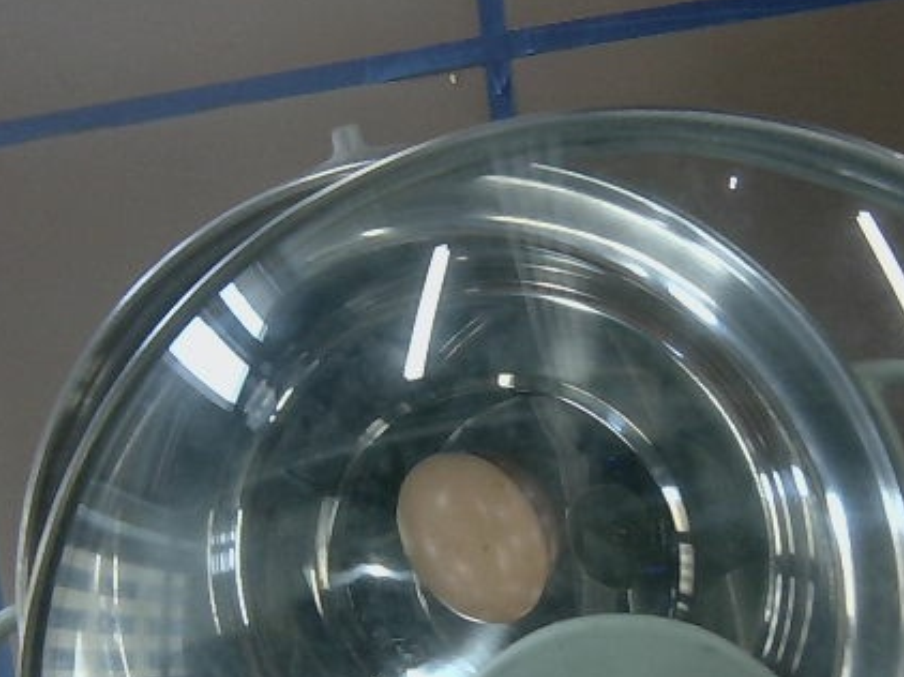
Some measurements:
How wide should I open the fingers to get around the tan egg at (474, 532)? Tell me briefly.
About 55 mm, judging by the image.
